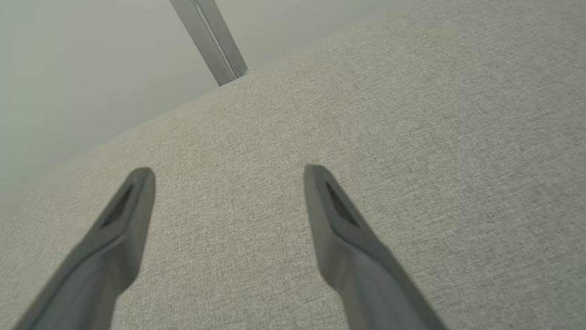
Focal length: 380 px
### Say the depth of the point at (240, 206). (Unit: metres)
0.279 m

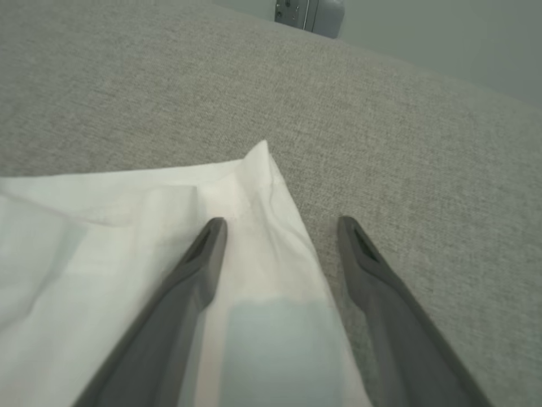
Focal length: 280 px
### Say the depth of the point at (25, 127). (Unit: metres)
0.106 m

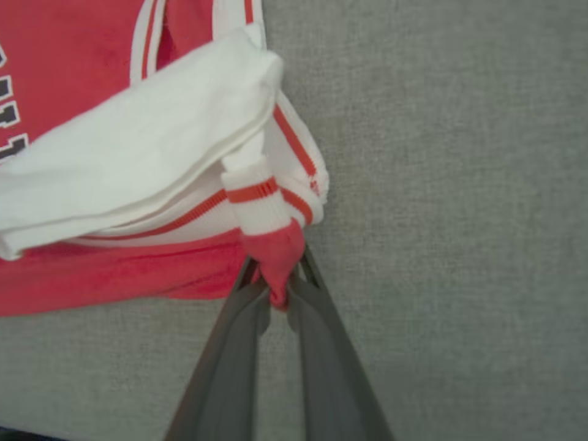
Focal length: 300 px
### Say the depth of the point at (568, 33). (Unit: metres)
0.115 m

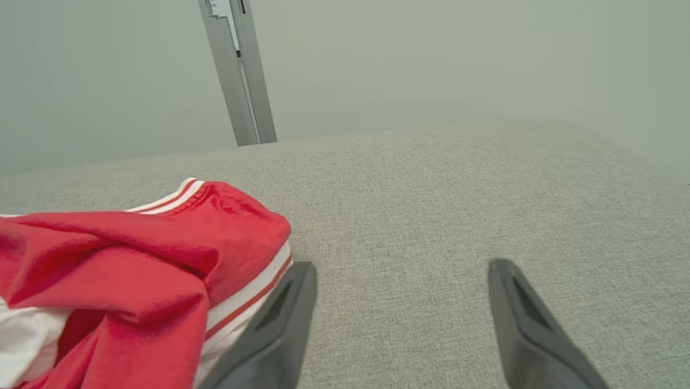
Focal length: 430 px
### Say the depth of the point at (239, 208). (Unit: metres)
0.264 m

